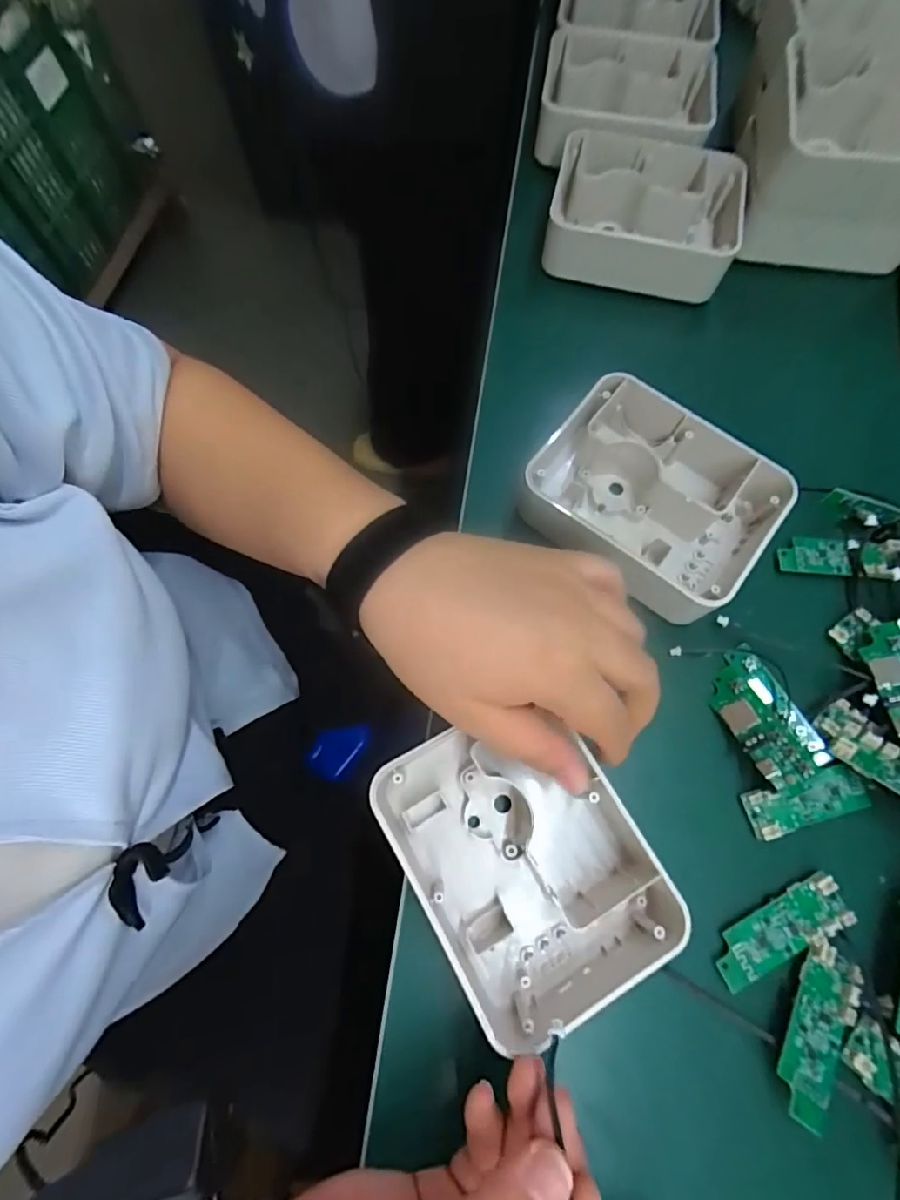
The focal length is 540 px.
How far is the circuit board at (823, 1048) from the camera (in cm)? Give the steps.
Endpoints: (838, 952), (796, 1121)
Actual size ≈ 7.8 cm
Apparent size = √((838 − 796)² + (1121 − 952)²) = 174 px
Depth = focal length × actual size / apparent size = 540 × 7.8 / 174 = 24.2 cm
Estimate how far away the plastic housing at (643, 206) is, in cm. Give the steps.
Endpoints: (551, 199), (742, 237)
Actual size ≈ 13.9 cm
Apparent size = √((742 − 551)² + (237 − 199)²) = 195 px
Depth = focal length × actual size / apparent size = 540 × 13.9 / 195 = 38.5 cm
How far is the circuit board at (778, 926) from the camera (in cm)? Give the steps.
Endpoints: (716, 968), (841, 894)
Actual size ≈ 6.9 cm
Apparent size = √((841 − 716)² + (968 − 894)²) = 145 px
Depth = focal length × actual size / apparent size = 540 × 6.9 / 145 = 25.7 cm
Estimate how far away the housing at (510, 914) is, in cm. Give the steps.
Endpoints: (445, 730), (604, 1008)
Actual size ≈ 15.2 cm
Apparent size = √((604 − 445)² + (1008 − 730)²) = 320 px
Depth = focal length × actual size / apparent size = 540 × 15.2 / 320 = 25.6 cm
